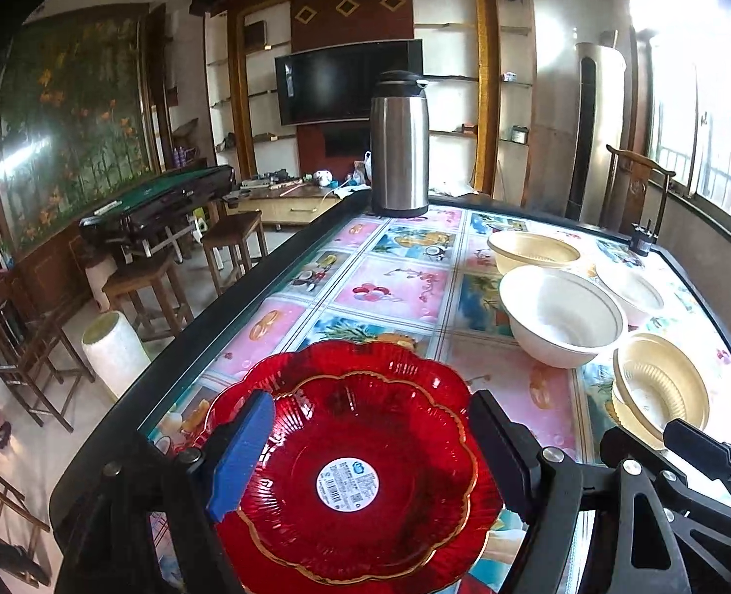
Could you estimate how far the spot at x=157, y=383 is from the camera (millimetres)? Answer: 255 millimetres
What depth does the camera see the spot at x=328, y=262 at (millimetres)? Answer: 440 millimetres
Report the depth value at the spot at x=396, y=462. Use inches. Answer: 7.6 inches
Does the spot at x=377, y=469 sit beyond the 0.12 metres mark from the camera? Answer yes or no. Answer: yes
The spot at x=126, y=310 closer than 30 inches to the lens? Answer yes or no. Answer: no
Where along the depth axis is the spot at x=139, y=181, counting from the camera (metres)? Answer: 2.253 metres
